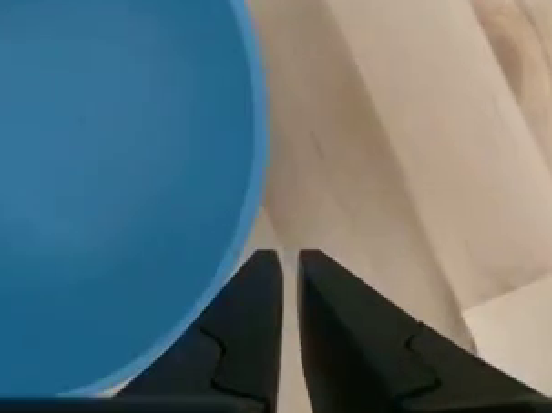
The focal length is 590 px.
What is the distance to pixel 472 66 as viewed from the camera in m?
0.197

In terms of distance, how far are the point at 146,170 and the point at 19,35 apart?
6.2 cm

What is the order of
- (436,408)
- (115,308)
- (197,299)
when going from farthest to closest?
(115,308) → (197,299) → (436,408)

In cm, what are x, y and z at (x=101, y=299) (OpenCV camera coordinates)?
(-5.3, 2.8, 17.8)

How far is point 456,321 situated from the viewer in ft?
0.695

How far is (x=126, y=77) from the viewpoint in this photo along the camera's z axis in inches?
7.73

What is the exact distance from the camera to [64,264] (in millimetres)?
200

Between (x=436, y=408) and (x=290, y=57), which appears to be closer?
(x=436, y=408)

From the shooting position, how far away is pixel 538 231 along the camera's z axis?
204 mm

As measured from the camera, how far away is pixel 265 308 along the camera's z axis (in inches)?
3.29

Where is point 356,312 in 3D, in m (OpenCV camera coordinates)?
(0.011, 0.014, 0.081)

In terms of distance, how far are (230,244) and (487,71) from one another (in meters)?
0.111

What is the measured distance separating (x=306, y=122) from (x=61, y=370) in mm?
110

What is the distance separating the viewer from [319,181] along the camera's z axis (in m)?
0.207

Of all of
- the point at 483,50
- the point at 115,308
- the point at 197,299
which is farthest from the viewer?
the point at 483,50

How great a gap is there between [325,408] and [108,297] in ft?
0.332

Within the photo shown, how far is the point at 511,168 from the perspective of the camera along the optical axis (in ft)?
0.662

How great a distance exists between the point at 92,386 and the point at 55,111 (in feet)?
0.331

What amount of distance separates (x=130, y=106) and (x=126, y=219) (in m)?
0.039

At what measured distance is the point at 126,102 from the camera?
199 mm

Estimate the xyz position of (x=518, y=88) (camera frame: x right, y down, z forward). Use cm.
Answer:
(7.9, -3.9, 19.7)

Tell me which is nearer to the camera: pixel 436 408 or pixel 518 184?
pixel 436 408
